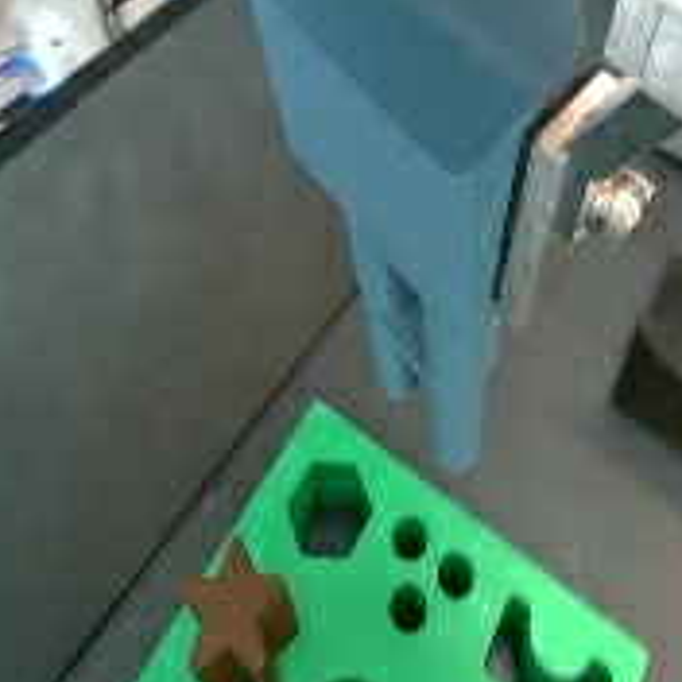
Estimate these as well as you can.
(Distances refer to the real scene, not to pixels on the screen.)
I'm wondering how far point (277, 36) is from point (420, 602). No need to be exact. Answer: 0.29 metres
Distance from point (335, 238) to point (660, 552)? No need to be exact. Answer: 0.30 metres
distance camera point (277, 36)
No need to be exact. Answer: 0.14 metres
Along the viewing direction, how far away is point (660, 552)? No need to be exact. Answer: 0.40 metres
